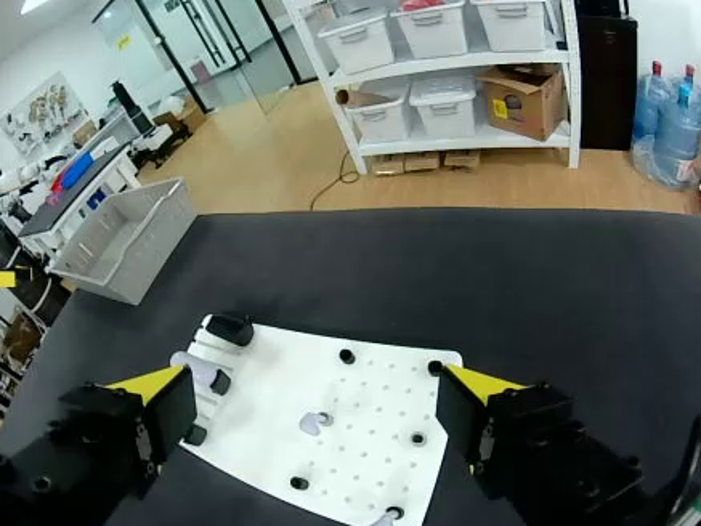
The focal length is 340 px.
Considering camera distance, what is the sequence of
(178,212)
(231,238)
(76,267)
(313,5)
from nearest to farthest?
(231,238)
(178,212)
(76,267)
(313,5)

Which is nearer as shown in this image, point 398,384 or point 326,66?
point 398,384

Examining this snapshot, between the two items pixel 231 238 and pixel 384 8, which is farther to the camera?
pixel 384 8

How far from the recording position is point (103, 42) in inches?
111.59

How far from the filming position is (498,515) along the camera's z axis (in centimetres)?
17.4

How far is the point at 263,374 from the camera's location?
314 mm

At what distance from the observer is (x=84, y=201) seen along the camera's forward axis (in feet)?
3.947

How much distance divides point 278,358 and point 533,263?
0.268 meters

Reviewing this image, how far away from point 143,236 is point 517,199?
1.406m

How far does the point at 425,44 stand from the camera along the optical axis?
1.148 meters

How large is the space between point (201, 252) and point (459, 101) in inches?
51.07

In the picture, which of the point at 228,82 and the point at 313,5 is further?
the point at 228,82

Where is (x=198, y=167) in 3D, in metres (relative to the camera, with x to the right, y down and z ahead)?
(-1.362, -0.858, 2.751)

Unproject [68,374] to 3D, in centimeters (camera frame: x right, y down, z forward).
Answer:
(-48.5, 20.2, 41.4)

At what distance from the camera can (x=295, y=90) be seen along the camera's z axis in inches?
127.15

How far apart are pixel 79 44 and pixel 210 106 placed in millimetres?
2145

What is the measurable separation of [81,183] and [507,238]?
185.8 cm

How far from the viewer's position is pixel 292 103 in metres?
2.988

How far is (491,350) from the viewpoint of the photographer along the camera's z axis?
263mm

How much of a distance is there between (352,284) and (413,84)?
4.888ft

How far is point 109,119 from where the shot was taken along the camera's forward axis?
3.062m

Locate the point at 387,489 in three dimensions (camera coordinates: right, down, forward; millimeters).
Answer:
(30, 169, 211)

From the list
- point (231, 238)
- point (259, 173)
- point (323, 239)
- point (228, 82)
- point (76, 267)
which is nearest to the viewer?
point (323, 239)
